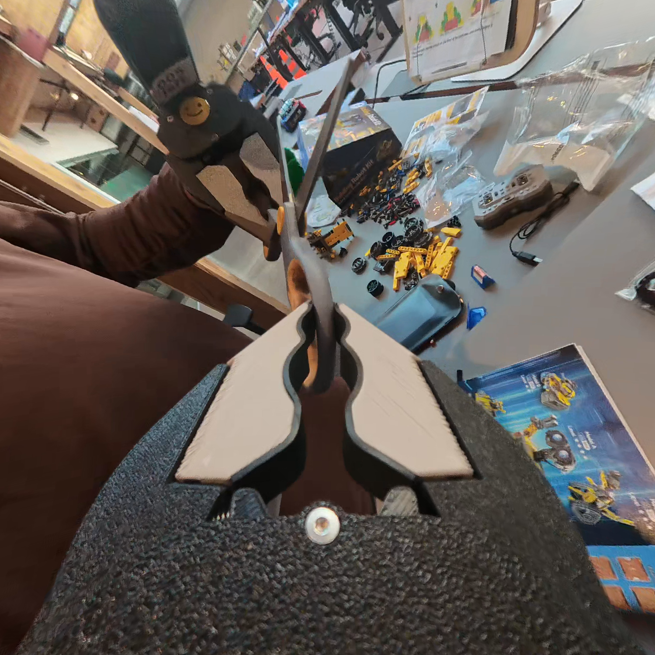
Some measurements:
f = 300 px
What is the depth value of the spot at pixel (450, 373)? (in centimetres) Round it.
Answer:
35 cm
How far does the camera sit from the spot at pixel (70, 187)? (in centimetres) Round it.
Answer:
117 cm
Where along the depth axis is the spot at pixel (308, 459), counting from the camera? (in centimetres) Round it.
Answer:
32 cm
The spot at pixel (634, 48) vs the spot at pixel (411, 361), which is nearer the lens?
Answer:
the spot at pixel (411, 361)
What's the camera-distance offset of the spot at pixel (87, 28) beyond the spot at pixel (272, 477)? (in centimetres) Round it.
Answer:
466 cm
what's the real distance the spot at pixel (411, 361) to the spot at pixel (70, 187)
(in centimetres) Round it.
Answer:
159 cm
